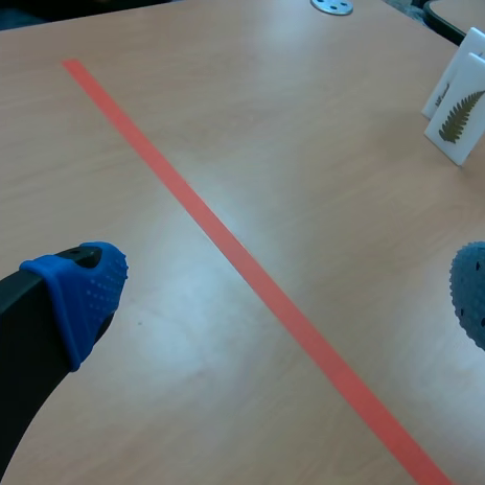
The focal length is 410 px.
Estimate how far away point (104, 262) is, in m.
0.100
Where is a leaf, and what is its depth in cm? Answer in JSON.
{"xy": [452, 130], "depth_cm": 46.8}
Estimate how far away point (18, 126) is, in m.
0.401
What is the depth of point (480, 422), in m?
0.300
